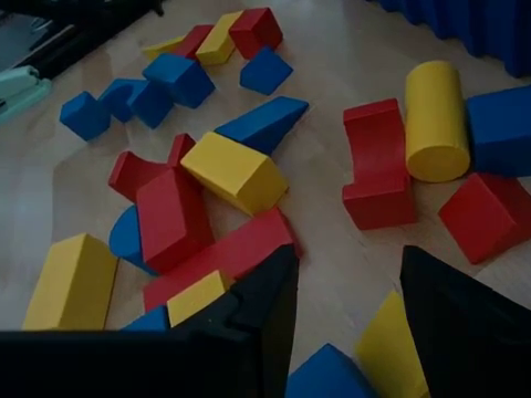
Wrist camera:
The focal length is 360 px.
<question>Give your best guess for how wide the red block at (x=491, y=215) is. No need to be exact.</question>
<answer>About 37 millimeters.</answer>
<question>Camera-to-blue block at (x=509, y=117) range? No need to be exact.</question>
<answer>About 155 millimeters.</answer>
<question>Looking at this photo, is the yellow block at (x=69, y=303) or the red block at (x=491, y=215) farther from where the picture was taken?</question>
<answer>The yellow block.</answer>
